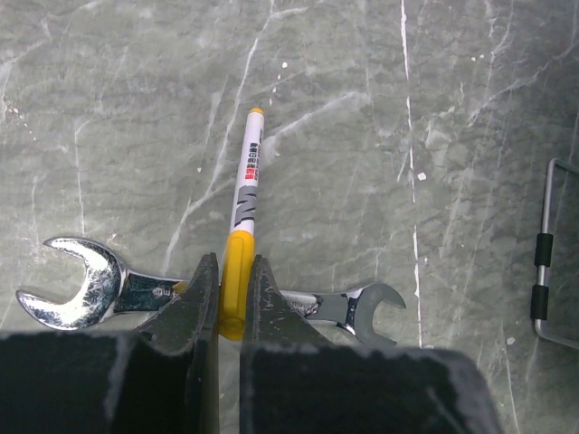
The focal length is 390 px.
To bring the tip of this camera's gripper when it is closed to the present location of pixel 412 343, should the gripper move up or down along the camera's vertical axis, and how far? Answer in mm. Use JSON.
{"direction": "down", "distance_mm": 68}

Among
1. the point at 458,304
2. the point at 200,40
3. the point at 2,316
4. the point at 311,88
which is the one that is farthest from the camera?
the point at 458,304

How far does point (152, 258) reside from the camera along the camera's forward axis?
0.697 feet

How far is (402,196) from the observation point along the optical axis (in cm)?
28.6

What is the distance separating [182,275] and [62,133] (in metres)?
0.102

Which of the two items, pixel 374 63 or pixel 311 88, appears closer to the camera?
pixel 311 88

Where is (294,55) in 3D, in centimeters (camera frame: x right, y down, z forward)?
(0.3, -11.0, 26.8)

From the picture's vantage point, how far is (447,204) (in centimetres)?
30.2

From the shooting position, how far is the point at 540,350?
318 mm

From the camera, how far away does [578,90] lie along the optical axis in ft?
1.262

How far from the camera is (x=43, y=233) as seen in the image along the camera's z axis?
7.57 inches

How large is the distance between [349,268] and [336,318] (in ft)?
0.118

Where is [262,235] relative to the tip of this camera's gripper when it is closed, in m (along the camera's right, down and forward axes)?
(0.002, -0.007, 0.092)

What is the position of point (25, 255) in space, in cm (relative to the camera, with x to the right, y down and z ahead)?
(-13.5, 2.0, 18.8)

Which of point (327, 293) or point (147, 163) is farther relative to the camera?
point (327, 293)

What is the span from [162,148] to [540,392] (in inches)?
13.00

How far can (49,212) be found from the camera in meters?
0.195

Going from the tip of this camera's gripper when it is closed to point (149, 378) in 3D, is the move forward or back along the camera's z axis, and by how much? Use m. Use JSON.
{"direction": "back", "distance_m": 0.103}

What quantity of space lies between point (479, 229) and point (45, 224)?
29.6cm

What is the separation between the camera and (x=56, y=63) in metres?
0.206

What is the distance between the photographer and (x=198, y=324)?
0.082 metres

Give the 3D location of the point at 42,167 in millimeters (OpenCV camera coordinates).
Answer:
(-131, -26, 196)

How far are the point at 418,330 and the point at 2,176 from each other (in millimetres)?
271

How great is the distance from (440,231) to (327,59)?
148mm

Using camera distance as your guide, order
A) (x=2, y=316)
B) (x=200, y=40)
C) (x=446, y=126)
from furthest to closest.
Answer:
(x=446, y=126) → (x=200, y=40) → (x=2, y=316)

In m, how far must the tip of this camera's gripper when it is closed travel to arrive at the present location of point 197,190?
0.094

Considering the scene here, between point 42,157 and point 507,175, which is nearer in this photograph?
point 42,157
